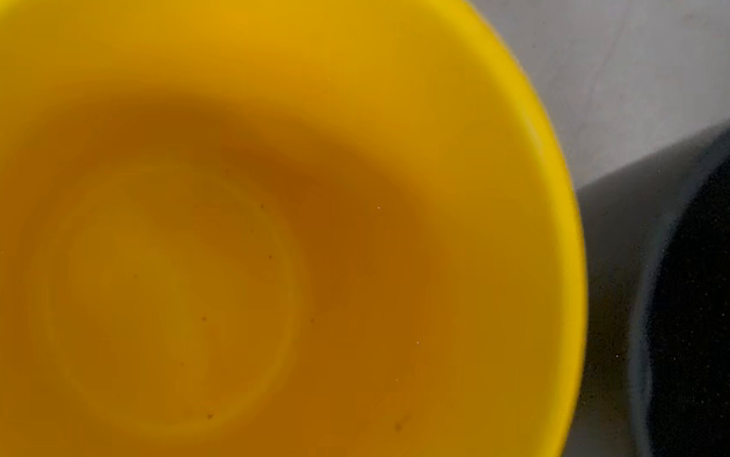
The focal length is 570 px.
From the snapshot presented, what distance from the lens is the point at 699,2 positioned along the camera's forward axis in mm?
227

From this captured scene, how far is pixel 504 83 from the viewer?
0.236 feet

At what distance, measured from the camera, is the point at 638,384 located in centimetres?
8.5

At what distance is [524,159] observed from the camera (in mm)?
74

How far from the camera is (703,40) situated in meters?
0.225

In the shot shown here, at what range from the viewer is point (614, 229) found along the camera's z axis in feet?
0.325

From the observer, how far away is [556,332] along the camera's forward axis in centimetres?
7.4

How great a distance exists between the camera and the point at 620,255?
0.094 m
